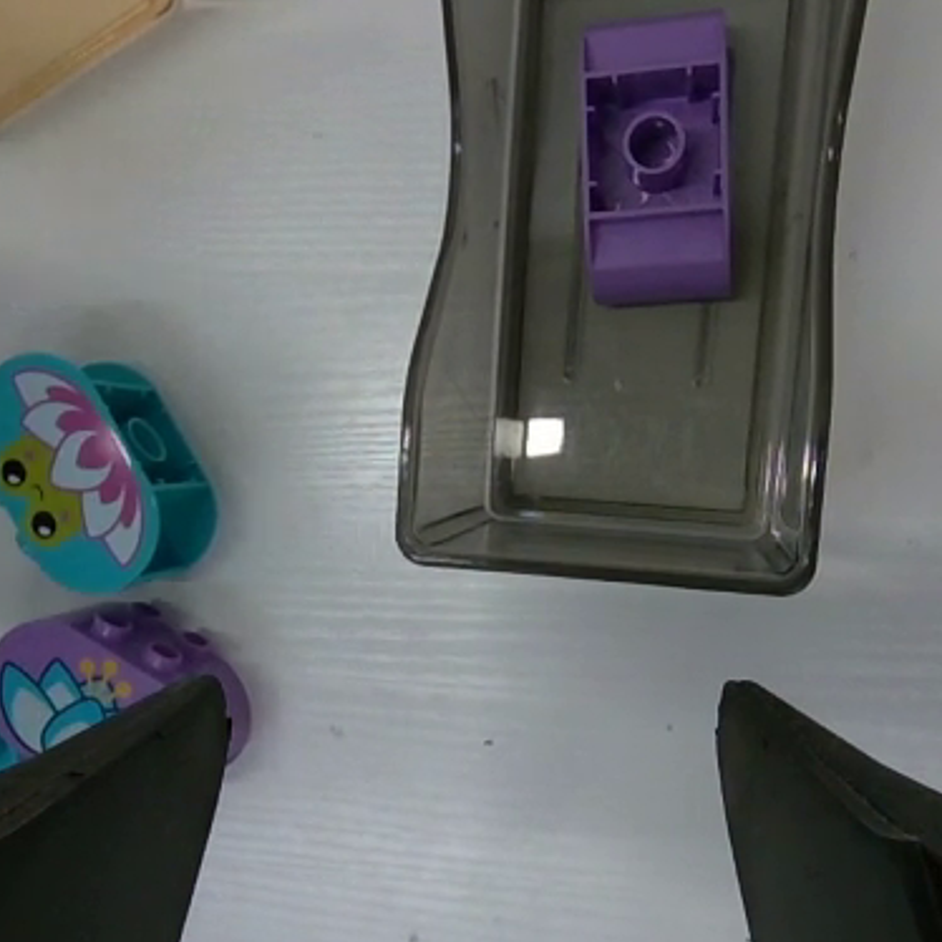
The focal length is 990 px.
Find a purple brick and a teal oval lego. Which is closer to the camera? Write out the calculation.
Purple brick: at (653, 71), depth ≈ 21.0 cm
Teal oval lego: at (94, 474), depth ≈ 24.2 cm
Depths: 21.0 < 24.2
Answer: purple brick
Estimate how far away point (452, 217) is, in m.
0.199
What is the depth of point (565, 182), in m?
0.240
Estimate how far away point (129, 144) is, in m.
0.261
